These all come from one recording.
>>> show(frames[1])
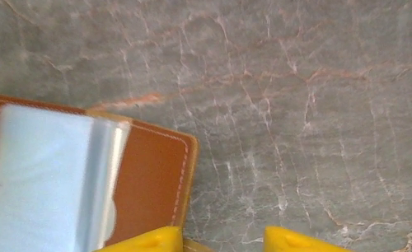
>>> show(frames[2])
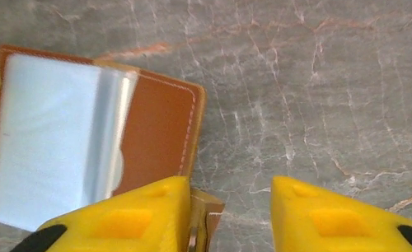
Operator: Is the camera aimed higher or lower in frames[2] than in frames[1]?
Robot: lower
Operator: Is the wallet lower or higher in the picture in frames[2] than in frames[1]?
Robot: higher
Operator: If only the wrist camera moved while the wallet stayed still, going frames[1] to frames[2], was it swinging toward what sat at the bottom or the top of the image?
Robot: the bottom
